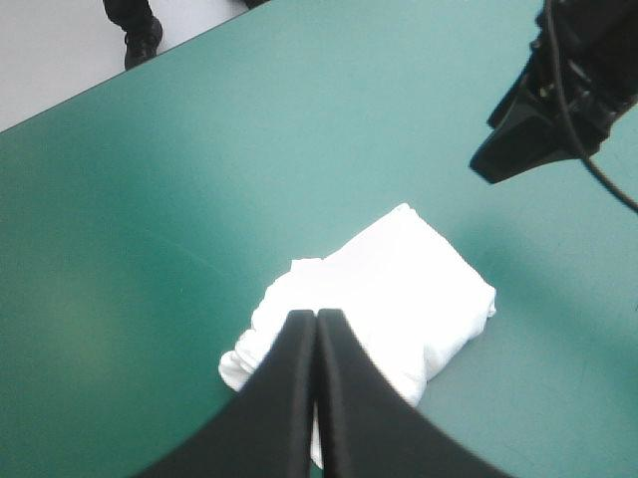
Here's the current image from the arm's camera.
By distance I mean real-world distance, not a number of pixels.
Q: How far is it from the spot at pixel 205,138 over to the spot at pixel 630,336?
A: around 0.451 m
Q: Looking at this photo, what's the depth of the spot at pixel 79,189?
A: around 0.556 m
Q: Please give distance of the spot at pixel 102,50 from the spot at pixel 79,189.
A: around 1.286 m
